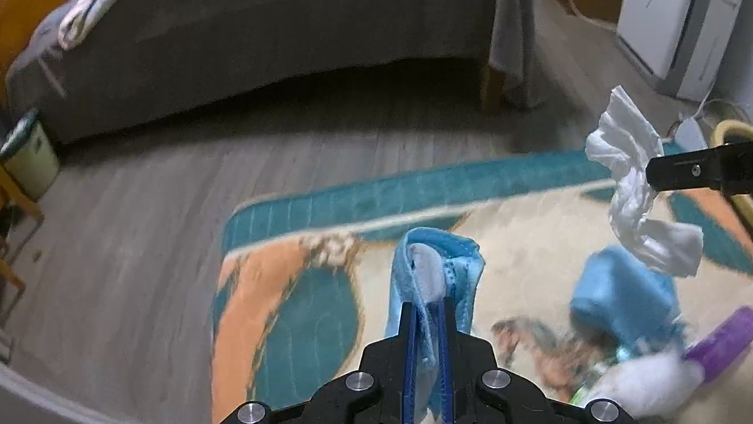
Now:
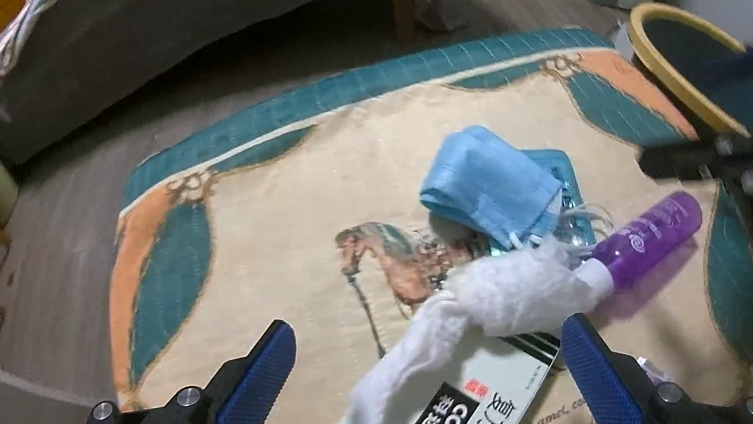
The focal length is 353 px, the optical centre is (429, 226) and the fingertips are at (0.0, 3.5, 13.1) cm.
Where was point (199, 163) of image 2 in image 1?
[338, 225]
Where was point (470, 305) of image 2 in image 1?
[624, 396]
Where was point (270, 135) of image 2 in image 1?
[422, 214]
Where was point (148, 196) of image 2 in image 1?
[274, 246]
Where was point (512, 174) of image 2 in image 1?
[645, 294]
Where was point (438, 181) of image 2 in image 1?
[593, 294]
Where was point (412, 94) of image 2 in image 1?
[553, 199]
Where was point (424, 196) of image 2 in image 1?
[576, 303]
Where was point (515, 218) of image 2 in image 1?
[642, 327]
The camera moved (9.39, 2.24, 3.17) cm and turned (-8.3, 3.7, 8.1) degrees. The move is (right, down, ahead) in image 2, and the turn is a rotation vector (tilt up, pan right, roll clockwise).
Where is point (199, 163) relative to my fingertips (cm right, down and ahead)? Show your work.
Same point in image 1: (338, 225)
Lens distortion: too large to triangulate
Depth ≈ 23.9 cm
Right of the camera ≈ -18.8 cm
Down from the camera ≈ -5.1 cm
Offset = (right, down, depth) - fingertips = (-18.8, -5.1, 23.9) - (0.0, 3.5, 13.1) = (-18.8, -8.6, 10.8) cm
Between the fingers? no
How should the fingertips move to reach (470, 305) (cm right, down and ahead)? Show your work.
Same point in image 1: (624, 396)
Lens distortion: too large to triangulate
Depth ≈ 14.8 cm
Right of the camera = (x - centre x) * depth / focal length = (470 - 429) * 14.8 / 353 = 1.7 cm
Down from the camera = (y - centre y) * depth / focal length = (305 - 226) * 14.8 / 353 = 3.3 cm
Offset = (right, down, depth) - fingertips = (1.7, 3.3, 14.8) - (0.0, 3.5, 13.1) = (1.7, -0.2, 1.7) cm
Between the fingers? no
